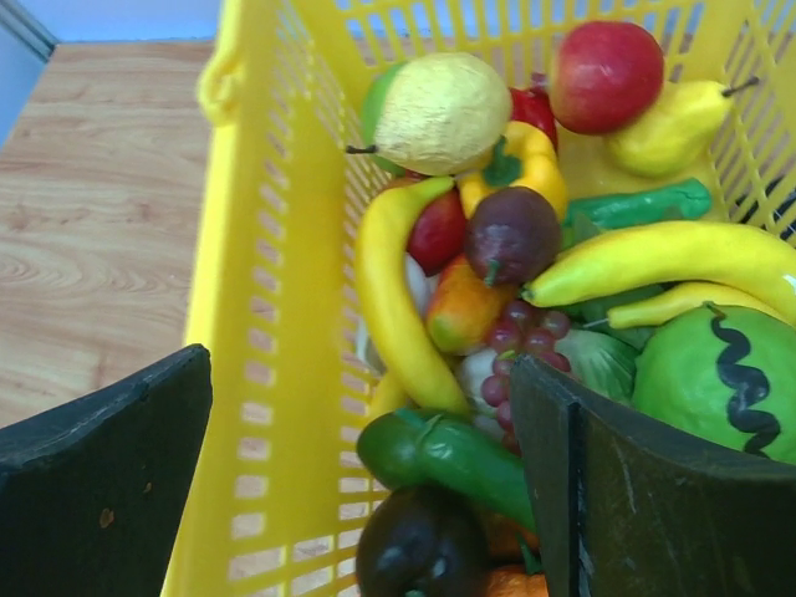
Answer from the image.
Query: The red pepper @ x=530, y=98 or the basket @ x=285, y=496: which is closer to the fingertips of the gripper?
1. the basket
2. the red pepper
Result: 1. the basket
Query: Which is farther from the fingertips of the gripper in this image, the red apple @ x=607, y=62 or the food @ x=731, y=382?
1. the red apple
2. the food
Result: 1. the red apple
